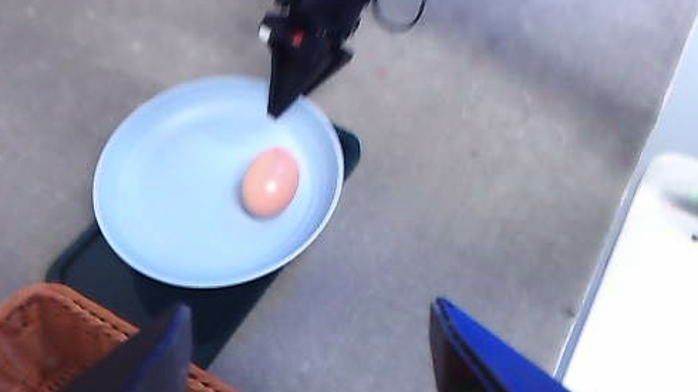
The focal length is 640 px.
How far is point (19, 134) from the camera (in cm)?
64.9
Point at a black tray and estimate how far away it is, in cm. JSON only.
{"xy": [81, 256], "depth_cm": 55.5}
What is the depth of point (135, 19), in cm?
75.0
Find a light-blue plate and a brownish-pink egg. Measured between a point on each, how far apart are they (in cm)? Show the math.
Light-blue plate: at (167, 192), depth ≈ 58.7 cm
Brownish-pink egg: at (270, 182), depth ≈ 55.0 cm
Offset across the image ≈ 9.8 cm
Depth offset = 58.7 - 55.0 = 3.7 cm
Total distance = √(offset across the image² + depth offset²) = √(9.8² + 3.7²) = 10.5 cm
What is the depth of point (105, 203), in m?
0.55
